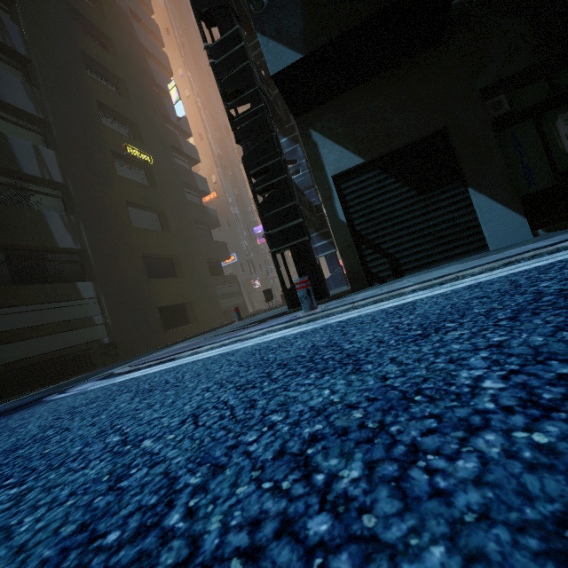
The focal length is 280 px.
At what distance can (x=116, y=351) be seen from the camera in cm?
1208

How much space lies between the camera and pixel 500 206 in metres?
5.18

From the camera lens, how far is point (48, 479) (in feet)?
3.60

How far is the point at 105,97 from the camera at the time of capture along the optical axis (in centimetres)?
1644

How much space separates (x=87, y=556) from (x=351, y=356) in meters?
1.16

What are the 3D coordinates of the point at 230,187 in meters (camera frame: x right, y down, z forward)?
(-7.33, -13.14, 38.75)

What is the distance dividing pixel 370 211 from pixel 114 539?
6140 millimetres

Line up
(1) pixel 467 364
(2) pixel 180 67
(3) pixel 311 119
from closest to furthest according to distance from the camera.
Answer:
(1) pixel 467 364 → (3) pixel 311 119 → (2) pixel 180 67

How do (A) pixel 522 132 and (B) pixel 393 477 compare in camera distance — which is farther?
(A) pixel 522 132

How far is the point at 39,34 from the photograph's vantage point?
44.7 ft

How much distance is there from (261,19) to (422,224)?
15.3ft

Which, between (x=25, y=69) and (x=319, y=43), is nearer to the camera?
(x=319, y=43)

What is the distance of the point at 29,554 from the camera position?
67 cm

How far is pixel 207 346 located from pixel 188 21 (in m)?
59.0

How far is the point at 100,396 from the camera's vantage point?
2947 millimetres

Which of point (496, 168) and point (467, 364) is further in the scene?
point (496, 168)

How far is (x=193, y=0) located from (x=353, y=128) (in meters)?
5.12

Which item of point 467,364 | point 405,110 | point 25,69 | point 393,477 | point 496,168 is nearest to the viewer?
point 393,477

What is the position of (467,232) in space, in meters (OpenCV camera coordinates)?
(3.51, -0.98, 5.45)

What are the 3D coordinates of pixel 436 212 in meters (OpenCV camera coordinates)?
(3.00, -1.41, 5.59)

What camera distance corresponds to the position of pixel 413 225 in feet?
18.8

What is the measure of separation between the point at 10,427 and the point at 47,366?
877 centimetres

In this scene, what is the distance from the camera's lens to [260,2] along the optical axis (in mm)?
4578
